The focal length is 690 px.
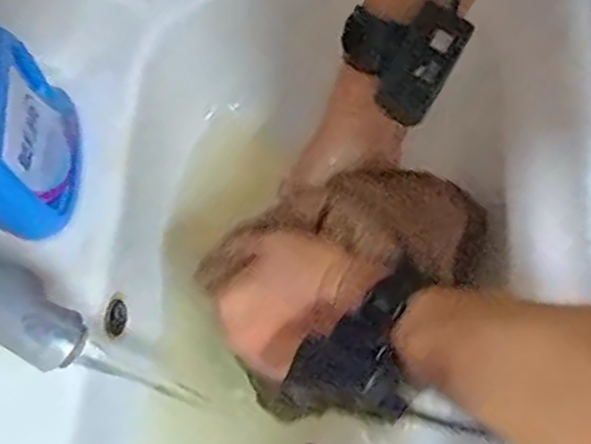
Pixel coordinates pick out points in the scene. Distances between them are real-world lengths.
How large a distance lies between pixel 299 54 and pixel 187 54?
4.05 inches

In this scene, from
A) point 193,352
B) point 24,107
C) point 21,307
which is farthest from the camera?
point 193,352

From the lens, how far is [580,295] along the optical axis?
1.388 ft

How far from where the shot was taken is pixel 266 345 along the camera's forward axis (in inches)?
17.17

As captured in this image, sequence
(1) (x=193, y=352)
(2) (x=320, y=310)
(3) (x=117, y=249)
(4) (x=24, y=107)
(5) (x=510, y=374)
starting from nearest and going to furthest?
1. (5) (x=510, y=374)
2. (2) (x=320, y=310)
3. (4) (x=24, y=107)
4. (3) (x=117, y=249)
5. (1) (x=193, y=352)

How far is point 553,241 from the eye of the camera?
0.44 meters

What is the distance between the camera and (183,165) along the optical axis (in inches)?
24.05

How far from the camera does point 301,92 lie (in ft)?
2.12

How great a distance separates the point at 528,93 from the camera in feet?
1.58

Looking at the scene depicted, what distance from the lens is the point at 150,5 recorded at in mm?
577

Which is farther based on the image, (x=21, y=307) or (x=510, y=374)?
(x=21, y=307)

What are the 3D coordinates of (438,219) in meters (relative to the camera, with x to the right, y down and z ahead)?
(0.096, -0.002, 0.450)

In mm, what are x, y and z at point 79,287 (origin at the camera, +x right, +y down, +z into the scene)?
(-149, 45, 512)

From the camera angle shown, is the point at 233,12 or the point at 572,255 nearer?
the point at 572,255

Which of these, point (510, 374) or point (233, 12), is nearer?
point (510, 374)

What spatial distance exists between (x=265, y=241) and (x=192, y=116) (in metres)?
0.20

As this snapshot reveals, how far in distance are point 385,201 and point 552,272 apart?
0.391 ft

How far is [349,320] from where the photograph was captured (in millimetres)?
386

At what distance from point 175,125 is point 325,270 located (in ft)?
0.80

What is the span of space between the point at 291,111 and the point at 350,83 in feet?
0.62

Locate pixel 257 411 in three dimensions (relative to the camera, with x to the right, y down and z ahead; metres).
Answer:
(-0.027, 0.147, 0.553)

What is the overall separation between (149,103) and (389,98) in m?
0.25

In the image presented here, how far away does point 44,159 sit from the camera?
1.560 feet
